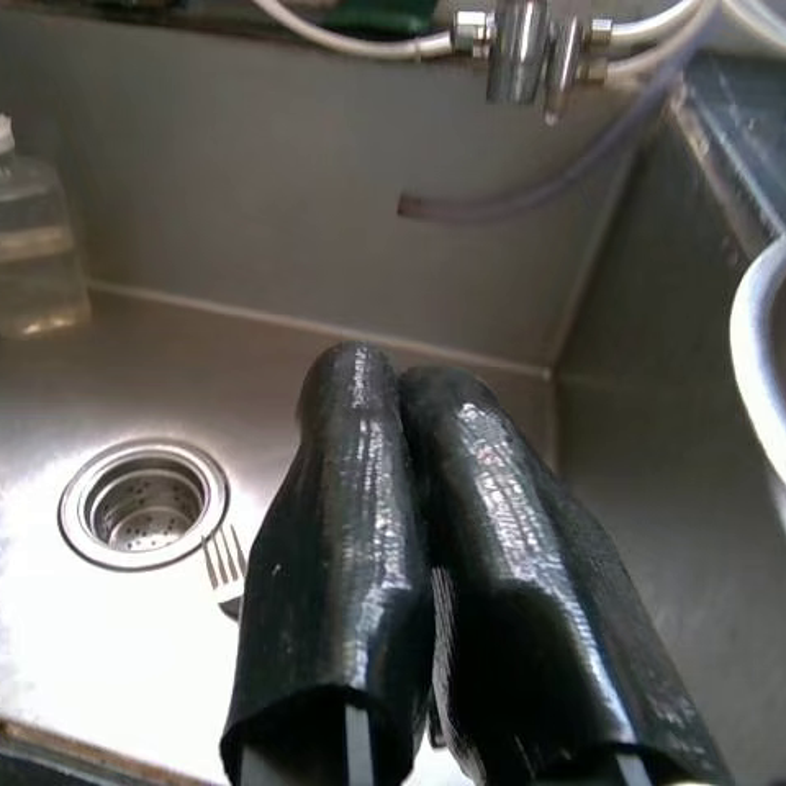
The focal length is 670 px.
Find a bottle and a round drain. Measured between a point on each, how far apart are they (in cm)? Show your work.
Bottle: pixel (9, 197), depth ≈ 46.6 cm
Round drain: pixel (143, 503), depth ≈ 43.4 cm
Difference across the image ≈ 23.4 cm
Depth difference = 46.6 - 43.4 = 3.2 cm
Straight-line distance = √(difference across the image² + depth difference²) = √(23.4² + 3.2²) = 23.6 cm
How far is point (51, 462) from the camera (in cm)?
44.7
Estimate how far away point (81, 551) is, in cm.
39.7
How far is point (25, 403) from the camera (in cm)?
48.5
